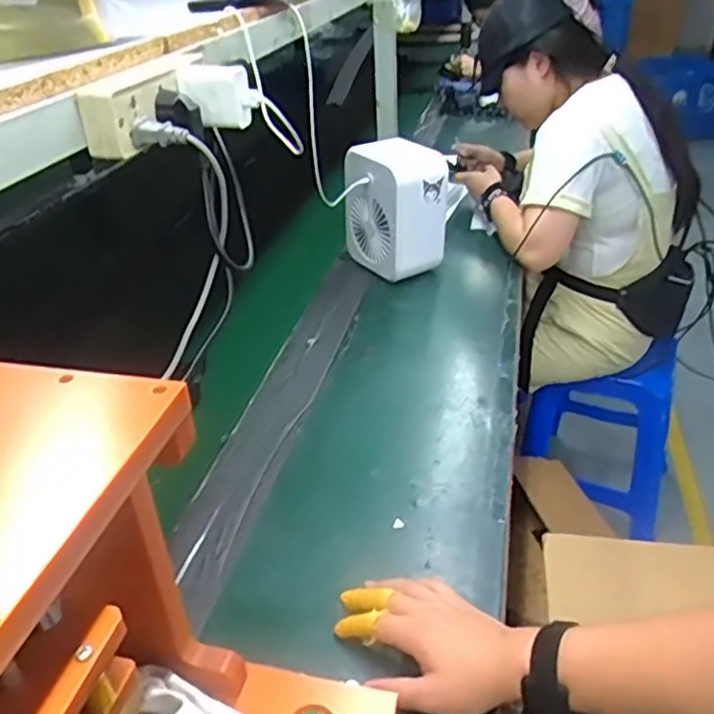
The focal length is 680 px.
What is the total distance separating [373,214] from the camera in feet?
4.035

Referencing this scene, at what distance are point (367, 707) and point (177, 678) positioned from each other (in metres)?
0.120

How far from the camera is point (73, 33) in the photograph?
0.600 m

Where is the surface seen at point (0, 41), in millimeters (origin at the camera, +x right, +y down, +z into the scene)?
(-302, -267, 575)

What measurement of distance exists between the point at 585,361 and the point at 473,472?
810mm

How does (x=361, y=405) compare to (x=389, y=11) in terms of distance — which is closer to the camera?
(x=361, y=405)

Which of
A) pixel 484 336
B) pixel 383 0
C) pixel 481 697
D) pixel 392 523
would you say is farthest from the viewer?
pixel 383 0

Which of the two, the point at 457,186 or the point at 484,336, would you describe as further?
the point at 457,186

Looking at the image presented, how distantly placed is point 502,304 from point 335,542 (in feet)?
2.003

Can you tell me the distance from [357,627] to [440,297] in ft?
2.396

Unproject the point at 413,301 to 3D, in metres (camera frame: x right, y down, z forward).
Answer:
(0.098, -0.097, 1.190)

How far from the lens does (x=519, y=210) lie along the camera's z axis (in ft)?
4.354

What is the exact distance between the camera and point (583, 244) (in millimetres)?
1392

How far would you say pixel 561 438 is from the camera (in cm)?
204.2

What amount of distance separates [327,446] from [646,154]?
40.82 inches

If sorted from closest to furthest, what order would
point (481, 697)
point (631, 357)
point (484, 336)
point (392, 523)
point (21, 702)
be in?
point (21, 702) → point (481, 697) → point (392, 523) → point (484, 336) → point (631, 357)

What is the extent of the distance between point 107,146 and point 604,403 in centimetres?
166.0

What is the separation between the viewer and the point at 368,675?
570mm

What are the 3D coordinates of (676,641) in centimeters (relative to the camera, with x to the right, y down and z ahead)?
(21.5, 19.2, 45.7)

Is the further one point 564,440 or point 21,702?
point 564,440

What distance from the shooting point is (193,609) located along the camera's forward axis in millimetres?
641

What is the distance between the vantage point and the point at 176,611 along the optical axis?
40.8 centimetres

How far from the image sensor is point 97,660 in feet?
0.840
